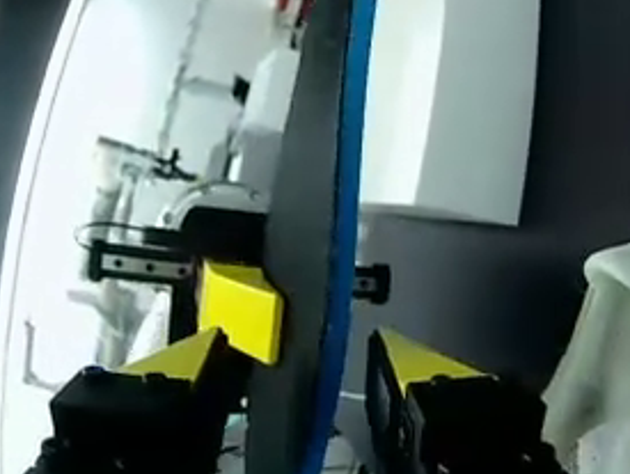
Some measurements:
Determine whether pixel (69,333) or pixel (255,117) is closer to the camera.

pixel (255,117)

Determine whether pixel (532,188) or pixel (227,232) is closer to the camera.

pixel (227,232)

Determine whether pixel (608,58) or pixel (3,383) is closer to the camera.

pixel (608,58)

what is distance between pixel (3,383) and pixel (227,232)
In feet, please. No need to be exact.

approximately 18 ft

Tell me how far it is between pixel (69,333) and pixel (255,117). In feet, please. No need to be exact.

approximately 13 ft

